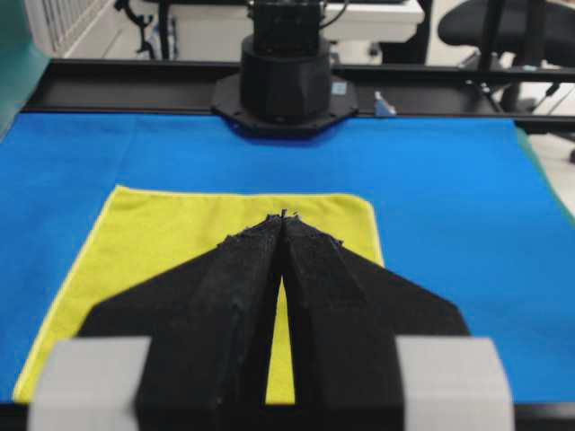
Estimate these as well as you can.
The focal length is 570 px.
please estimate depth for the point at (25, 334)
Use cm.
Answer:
9.0 centimetres
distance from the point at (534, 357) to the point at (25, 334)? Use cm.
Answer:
8.0 centimetres
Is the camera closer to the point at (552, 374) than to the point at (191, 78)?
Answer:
yes
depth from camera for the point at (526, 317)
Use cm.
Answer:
9.1 centimetres
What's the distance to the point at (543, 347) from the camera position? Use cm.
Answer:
8.8 centimetres
